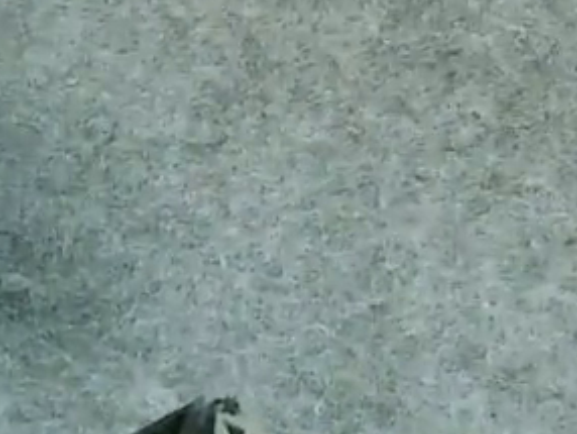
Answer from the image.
Prompt: Check if pixel <11, 275> is closer to camera than pixel <501, 11>. Write 1 for yes and 0 for no.
Response: 1

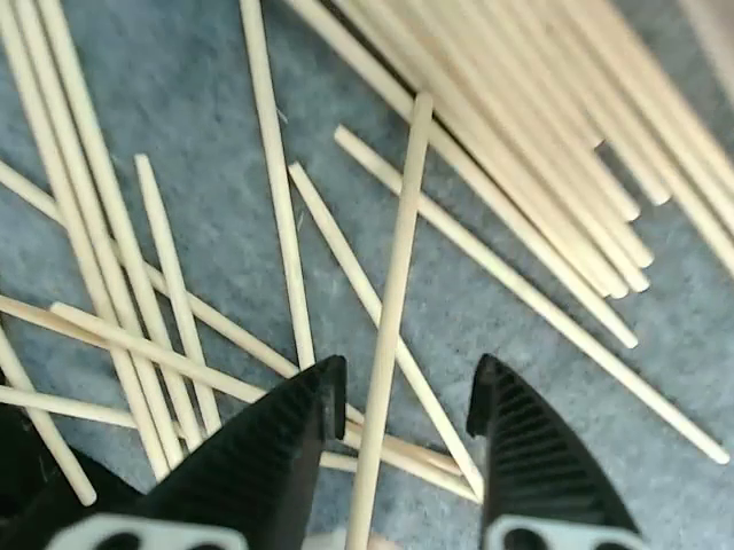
Prompt: Check if pixel <293, 306> is closer to camera than pixel <387, 87>. Write 1 for yes and 0 for no.
Response: 0

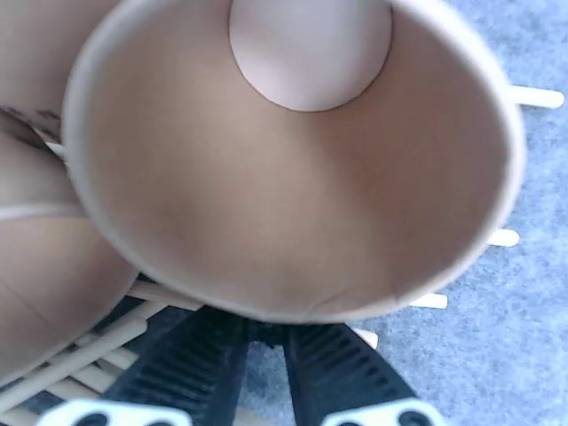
Prompt: Check if pixel <139, 295> is closer to camera than pixel <300, 343>. Write 1 for yes and 0 for no.
Response: 0

